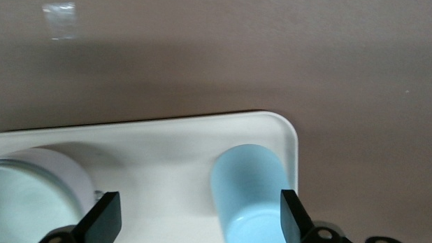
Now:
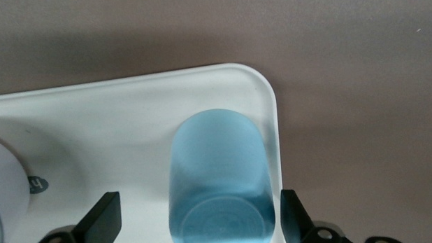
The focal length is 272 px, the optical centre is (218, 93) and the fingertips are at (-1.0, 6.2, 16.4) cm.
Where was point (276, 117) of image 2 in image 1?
[296, 152]
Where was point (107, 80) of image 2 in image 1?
[160, 119]
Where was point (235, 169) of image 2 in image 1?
[266, 193]
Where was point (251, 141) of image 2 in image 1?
[275, 170]
